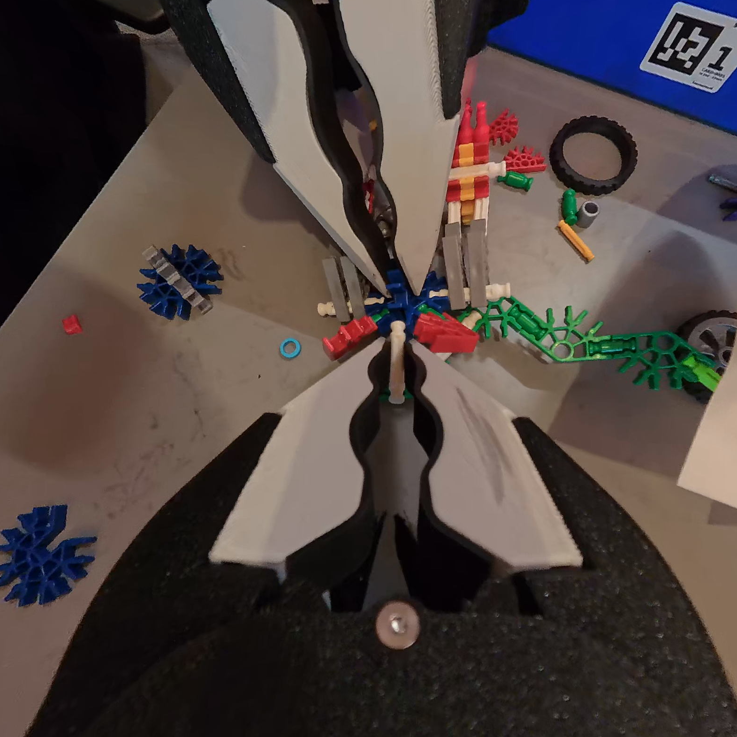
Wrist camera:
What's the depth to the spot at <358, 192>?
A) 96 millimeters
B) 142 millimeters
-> B) 142 millimeters
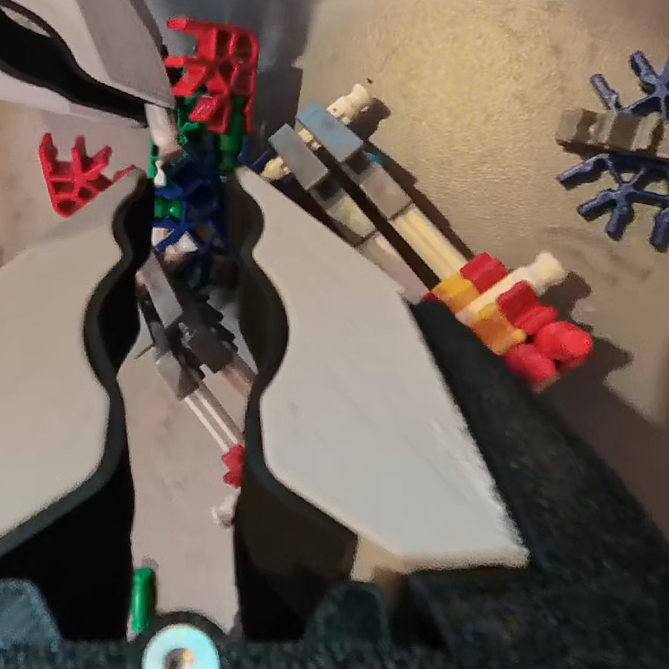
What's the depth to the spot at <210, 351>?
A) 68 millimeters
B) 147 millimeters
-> B) 147 millimeters
